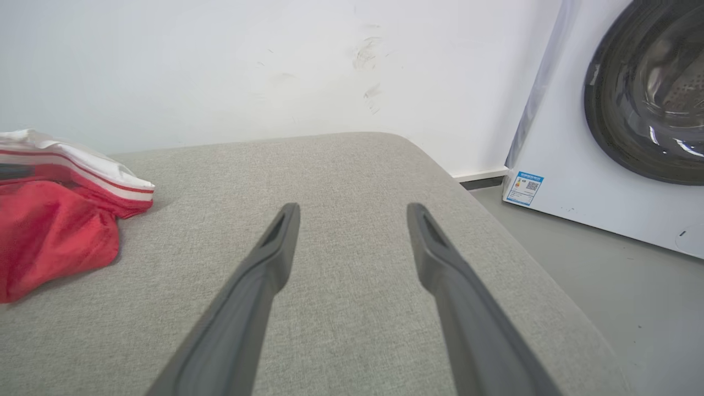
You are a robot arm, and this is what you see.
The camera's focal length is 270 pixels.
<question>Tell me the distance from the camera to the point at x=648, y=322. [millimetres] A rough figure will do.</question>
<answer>551 mm</answer>
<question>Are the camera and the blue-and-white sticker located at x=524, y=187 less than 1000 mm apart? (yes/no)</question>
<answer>Yes</answer>
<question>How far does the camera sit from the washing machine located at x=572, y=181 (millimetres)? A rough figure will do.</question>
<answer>761 mm</answer>
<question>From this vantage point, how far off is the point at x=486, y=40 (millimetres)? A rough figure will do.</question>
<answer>704 mm</answer>
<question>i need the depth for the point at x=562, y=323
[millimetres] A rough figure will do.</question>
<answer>214 mm</answer>
